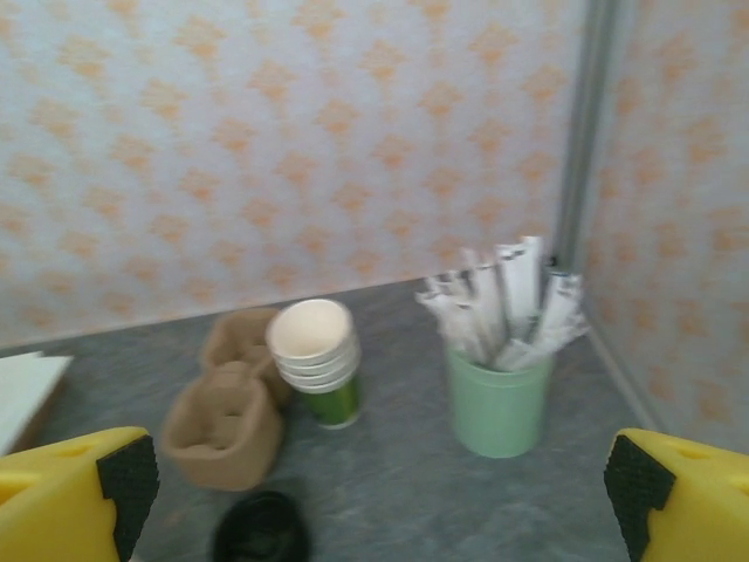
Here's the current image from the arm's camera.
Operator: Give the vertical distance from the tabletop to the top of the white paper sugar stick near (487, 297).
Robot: It reaches 23 centimeters.
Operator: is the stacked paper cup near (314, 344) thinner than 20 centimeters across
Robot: Yes.
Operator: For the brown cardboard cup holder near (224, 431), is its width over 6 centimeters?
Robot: Yes.
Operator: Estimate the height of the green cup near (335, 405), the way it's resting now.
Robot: I'd say 10 centimeters.
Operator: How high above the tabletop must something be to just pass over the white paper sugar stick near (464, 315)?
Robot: It reaches 22 centimeters.
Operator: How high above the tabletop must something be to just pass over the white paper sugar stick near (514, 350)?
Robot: Its top is 20 centimeters up.
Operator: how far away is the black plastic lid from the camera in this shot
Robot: Somewhere near 46 centimeters.
